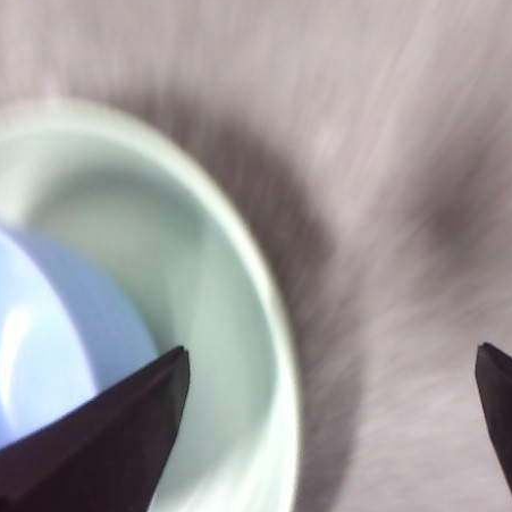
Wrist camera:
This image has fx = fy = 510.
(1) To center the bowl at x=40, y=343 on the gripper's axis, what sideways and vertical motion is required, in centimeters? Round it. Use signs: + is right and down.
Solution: (-11, 4)
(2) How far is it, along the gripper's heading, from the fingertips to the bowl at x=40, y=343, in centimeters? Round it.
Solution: 7
